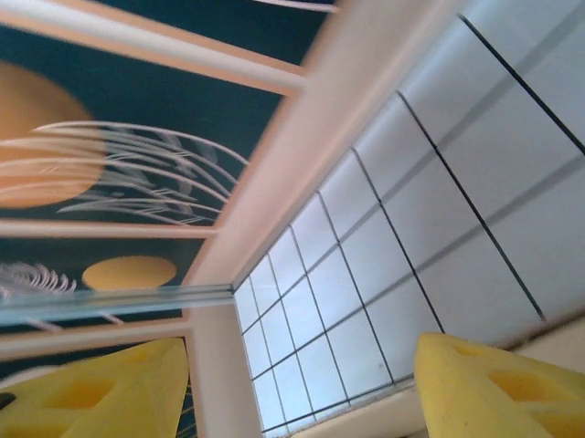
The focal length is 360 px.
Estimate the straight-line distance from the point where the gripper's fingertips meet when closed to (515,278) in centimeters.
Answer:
30.6

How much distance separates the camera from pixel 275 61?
1.350 ft

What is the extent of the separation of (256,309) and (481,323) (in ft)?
1.610

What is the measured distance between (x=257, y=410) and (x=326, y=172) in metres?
0.517

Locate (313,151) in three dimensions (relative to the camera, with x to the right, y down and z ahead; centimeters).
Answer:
(3.2, -11.1, 55.7)

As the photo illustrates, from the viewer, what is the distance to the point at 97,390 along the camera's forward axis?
70 mm

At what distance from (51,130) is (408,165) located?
41.6 centimetres

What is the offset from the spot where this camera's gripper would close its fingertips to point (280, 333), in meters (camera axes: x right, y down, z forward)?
(-0.025, 0.173, 0.581)

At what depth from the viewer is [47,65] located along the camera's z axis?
34.8 centimetres

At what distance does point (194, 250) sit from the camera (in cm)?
72.8

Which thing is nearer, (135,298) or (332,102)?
(332,102)

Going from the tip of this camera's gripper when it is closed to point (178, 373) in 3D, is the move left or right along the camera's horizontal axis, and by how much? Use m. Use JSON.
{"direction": "left", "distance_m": 0.030}

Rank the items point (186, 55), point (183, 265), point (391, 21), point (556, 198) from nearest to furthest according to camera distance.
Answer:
point (556, 198) < point (186, 55) < point (391, 21) < point (183, 265)

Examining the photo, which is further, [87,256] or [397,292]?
[87,256]

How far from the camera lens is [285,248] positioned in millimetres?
666

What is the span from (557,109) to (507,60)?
69 millimetres

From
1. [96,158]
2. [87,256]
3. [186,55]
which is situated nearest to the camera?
[186,55]

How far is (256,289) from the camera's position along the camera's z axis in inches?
29.91

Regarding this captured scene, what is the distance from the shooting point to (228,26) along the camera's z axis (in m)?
0.363

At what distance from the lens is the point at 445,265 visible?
0.385 metres

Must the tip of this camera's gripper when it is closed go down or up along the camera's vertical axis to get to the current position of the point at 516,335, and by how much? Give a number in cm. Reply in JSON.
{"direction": "down", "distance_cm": 6.7}

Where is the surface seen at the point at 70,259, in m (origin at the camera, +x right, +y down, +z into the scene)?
(-0.395, 0.066, 0.638)

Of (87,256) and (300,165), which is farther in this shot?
(87,256)

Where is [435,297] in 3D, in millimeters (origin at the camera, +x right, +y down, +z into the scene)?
(157, 81, 394)

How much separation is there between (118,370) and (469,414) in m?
0.068

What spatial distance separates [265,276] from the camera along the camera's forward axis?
72.9cm

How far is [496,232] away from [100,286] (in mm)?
735
